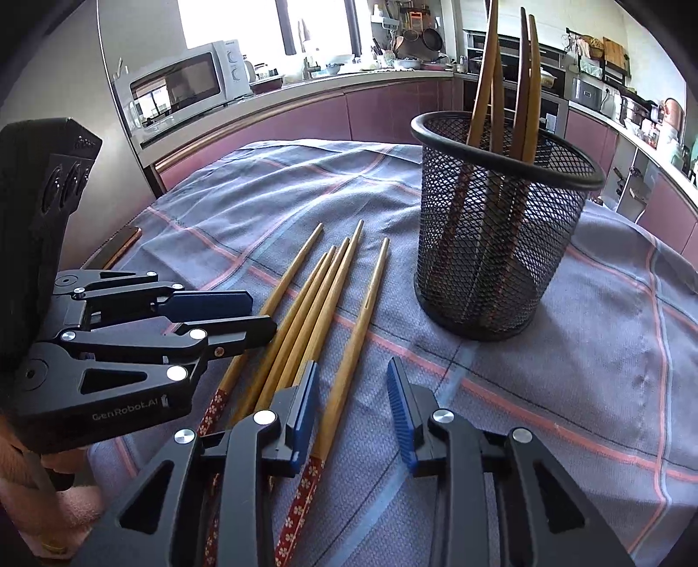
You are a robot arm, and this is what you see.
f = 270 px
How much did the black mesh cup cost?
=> I can't tell its price from the photo.
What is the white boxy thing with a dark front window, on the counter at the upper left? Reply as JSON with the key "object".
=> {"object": "microwave"}
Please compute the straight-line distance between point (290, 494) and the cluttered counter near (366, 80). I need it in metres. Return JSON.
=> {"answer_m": 1.216}
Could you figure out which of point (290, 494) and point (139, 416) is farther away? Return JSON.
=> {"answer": "point (290, 494)"}
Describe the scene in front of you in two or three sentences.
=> A kitchen table with a bluish-grey striped cloth holds several loose wooden chopsticks and a black mesh cup with more chopsticks standing in it. Black gripper jaws reach in from the bottom, and another black gripper is at the left. Behind the table, counters with pinkish cabinets run around the room, holding assorted kitchen items.
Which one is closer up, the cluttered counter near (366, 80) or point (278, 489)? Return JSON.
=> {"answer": "point (278, 489)"}
